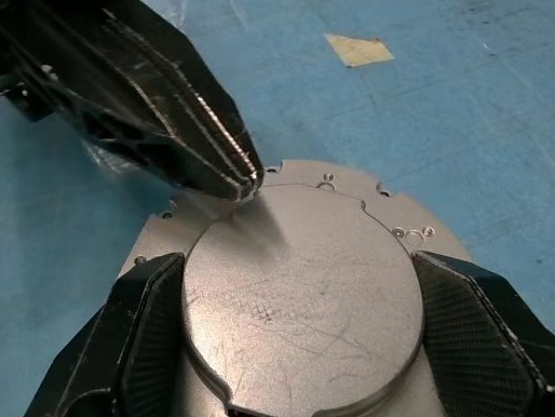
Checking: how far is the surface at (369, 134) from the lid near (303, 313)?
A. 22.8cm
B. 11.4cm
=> B. 11.4cm
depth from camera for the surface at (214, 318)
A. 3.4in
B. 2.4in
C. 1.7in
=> A. 3.4in
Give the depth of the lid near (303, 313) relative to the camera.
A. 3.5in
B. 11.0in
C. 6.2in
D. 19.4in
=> A. 3.5in
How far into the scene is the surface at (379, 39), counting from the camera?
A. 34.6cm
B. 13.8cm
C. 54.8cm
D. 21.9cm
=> D. 21.9cm
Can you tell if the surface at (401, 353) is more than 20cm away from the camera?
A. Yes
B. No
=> B. No
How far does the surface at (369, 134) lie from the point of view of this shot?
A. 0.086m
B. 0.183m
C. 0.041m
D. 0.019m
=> B. 0.183m
